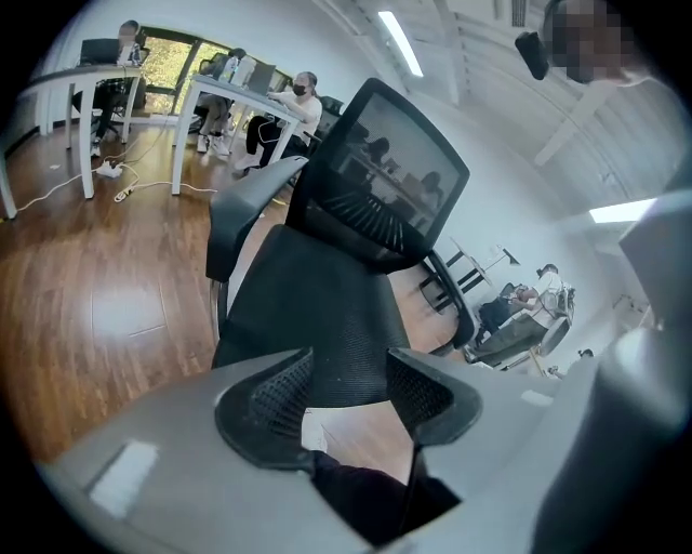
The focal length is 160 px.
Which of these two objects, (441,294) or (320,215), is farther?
(441,294)

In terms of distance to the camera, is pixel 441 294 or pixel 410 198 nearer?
pixel 410 198

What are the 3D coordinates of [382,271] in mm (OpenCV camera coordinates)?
(140, -7, 637)

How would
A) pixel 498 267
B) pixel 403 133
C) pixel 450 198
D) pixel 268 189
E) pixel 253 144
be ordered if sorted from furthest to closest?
pixel 498 267
pixel 253 144
pixel 450 198
pixel 403 133
pixel 268 189

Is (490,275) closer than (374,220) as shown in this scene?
No

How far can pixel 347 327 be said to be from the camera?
374 millimetres

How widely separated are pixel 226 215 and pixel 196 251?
2.793 feet

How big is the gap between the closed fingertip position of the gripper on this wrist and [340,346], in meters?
0.24

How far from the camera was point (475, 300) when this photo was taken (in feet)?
7.73

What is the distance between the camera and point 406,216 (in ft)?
1.59

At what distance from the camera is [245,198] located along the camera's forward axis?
0.448 ft

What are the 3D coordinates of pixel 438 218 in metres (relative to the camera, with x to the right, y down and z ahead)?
(0.309, -0.186, 0.494)

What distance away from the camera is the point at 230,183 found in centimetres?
114.7

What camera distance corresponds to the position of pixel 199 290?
57.1 centimetres

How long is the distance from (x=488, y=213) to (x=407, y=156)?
104.20 inches

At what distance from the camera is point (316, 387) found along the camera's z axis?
0.24m

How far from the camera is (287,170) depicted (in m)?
0.23

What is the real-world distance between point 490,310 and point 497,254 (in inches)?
33.34

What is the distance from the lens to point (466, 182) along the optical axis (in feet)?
1.53

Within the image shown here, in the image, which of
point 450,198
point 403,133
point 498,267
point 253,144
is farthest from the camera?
point 498,267

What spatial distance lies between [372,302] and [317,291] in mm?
183

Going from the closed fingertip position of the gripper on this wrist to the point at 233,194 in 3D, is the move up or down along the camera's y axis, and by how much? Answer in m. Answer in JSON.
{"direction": "up", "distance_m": 0.130}

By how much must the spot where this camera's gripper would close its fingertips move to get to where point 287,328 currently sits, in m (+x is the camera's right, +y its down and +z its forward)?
(-0.120, 0.051, 0.177)

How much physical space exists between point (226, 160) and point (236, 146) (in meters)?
0.60

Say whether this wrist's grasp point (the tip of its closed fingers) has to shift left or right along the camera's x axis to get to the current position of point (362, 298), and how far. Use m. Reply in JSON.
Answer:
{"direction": "right", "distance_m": 0.038}

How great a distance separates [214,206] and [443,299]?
2.64 m

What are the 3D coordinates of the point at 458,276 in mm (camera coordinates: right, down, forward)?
(1797, 58, 2320)
